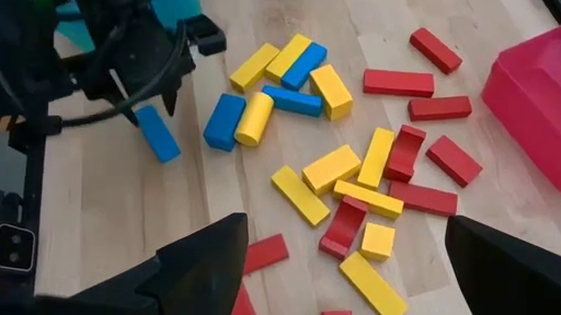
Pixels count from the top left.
- In photo terms, if a rope tied to the yellow block seen at <388, 304> is pulled leftwards, does the yellow block seen at <388, 304> move toward the centre or away from the centre?
A: away from the centre
B: toward the centre
- B
- If x-coordinates increased from the right edge toward the left edge, would the yellow cylinder seen at <259, 107> have a higher x-coordinate than the yellow block seen at <388, 304>?
A: yes
B: no
- A
- In the camera image, does the yellow cylinder seen at <259, 107> fail to be on the gripper's left?
A: yes
B: no
- B
